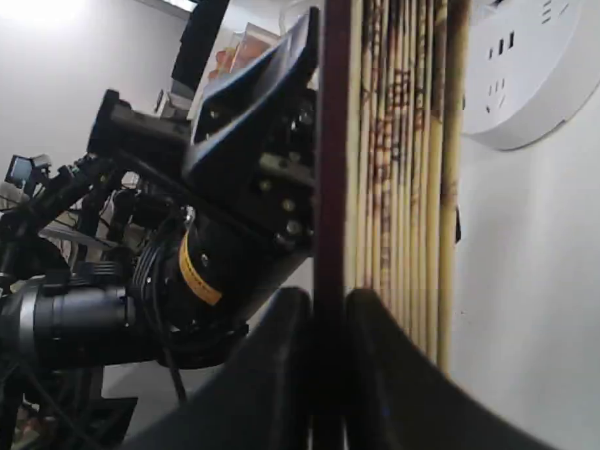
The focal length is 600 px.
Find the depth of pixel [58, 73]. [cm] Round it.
approximately 326 cm

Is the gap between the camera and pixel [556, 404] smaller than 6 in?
no

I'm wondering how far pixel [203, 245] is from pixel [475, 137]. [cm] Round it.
approximately 20 cm

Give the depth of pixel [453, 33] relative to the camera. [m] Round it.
approximately 0.12 m

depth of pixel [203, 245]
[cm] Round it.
approximately 31 cm

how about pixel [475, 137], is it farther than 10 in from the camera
yes

